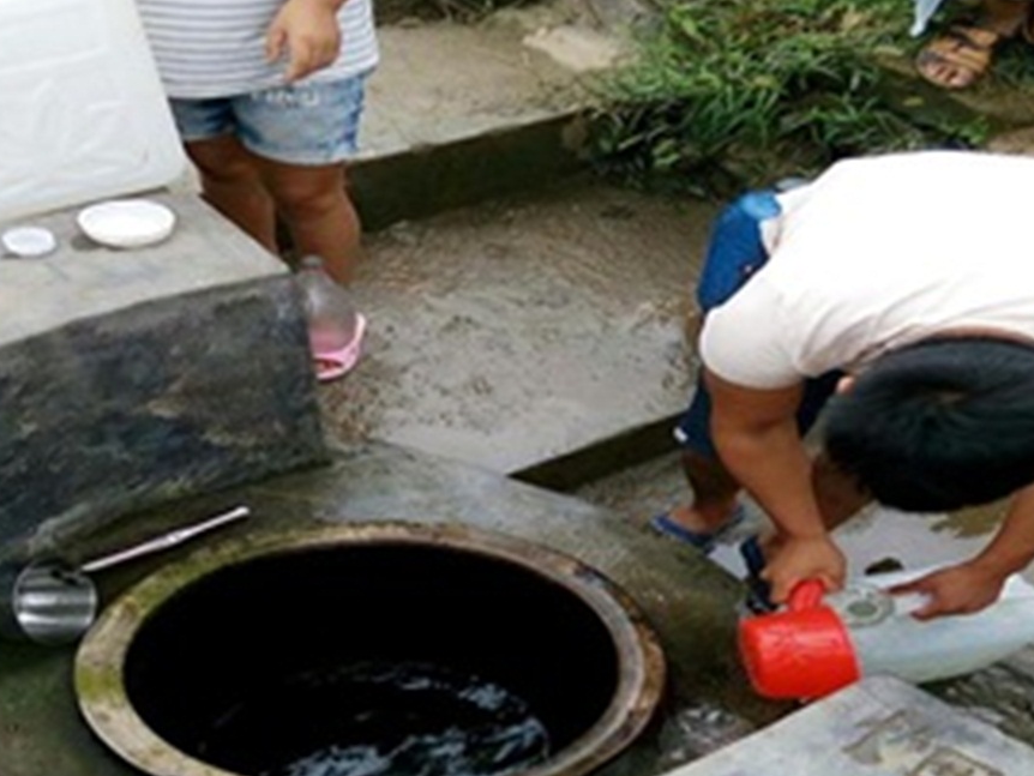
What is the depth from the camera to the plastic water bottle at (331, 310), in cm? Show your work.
Edges: (315, 257), (338, 376)
True size across the view ≈ 30.3 cm
Size in pixels = √((338 − 315)² + (376 − 257)²) = 121 px
Focal length ≈ 1690 px
Depth = focal length × true size / size in pixels = 1690 × 30.3 / 121 = 423.2 cm
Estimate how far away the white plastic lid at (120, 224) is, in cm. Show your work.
Edges: (78, 227), (176, 217)
True size across the view ≈ 20.3 cm
Size in pixels = √((176 − 78)² + (227 − 217)²) = 99 px
Depth = focal length × true size / size in pixels = 1690 × 20.3 / 99 = 346.5 cm
